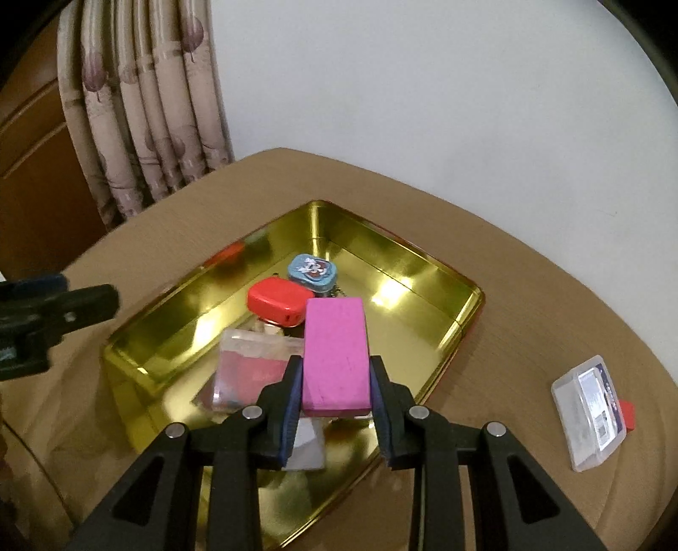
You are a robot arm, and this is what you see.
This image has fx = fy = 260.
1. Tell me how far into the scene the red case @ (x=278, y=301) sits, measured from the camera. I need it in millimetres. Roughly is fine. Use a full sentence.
The red case @ (x=278, y=301) is at a depth of 195 mm.
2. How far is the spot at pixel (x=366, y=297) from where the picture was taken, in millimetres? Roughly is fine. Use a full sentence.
The spot at pixel (x=366, y=297) lies at roughly 235 mm from the camera.
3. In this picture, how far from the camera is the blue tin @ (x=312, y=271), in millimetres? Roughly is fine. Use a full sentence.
In this image, the depth of the blue tin @ (x=312, y=271) is roughly 219 mm.
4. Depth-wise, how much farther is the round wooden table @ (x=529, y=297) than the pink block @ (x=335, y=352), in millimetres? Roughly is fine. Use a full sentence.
Measured from the camera, the round wooden table @ (x=529, y=297) sits behind the pink block @ (x=335, y=352) by 114 mm.
